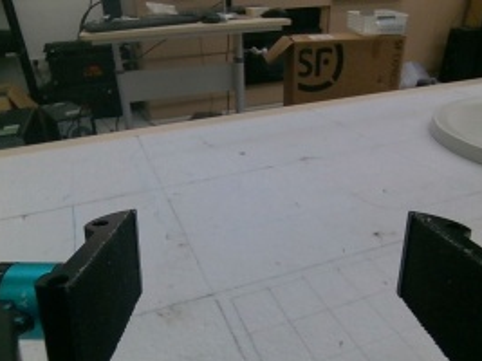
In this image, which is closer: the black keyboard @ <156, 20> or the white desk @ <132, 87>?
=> the black keyboard
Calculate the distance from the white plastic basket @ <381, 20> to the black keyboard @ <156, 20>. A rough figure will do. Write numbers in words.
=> nine hundred seventy-four millimetres
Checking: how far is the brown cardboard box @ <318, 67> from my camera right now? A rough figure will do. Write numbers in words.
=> one thousand seven hundred sixty-nine millimetres
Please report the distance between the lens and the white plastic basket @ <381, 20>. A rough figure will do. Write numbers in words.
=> one thousand seven hundred seven millimetres
